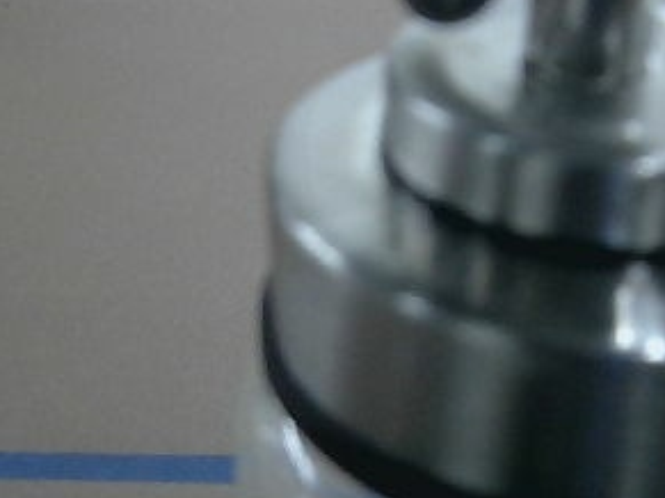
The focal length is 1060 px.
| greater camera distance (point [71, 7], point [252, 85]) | Point [71, 7] |
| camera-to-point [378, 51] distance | 0.505 metres |
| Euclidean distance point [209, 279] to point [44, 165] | 0.105 metres |
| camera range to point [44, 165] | 0.417 metres |
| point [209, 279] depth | 0.352 metres |
